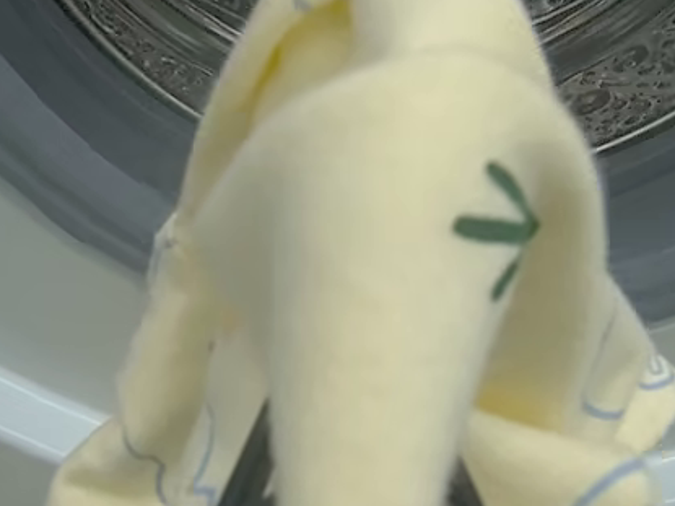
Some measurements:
1. How distant is point (674, 264) from point (87, 259)? (Unit: millimeters) Number only.
173
2. How distant is point (126, 259) from point (646, 15)? (Unit: millimeters) Number only.
430
3. How distant is point (13, 500) from point (617, 54)? (Unit: millimeters) Number only.
442
4. I want the depth gap: how far behind point (674, 264) is point (617, 54)? (Unit: millimeters) Number only.
281
5. depth of point (87, 259)
(Unit: millimeters) Number only.
225
6. please estimate depth for point (126, 259)
(Unit: millimeters) Number only.
228
